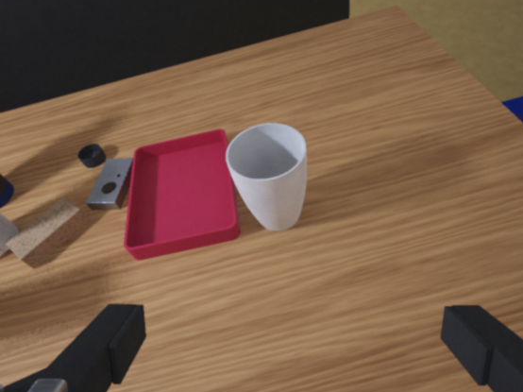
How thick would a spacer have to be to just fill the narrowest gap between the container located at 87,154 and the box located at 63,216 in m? 0.066 m
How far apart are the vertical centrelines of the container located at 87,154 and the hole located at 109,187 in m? 0.084 m
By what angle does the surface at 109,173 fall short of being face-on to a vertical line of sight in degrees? 0°
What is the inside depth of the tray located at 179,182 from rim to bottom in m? 0.019 m
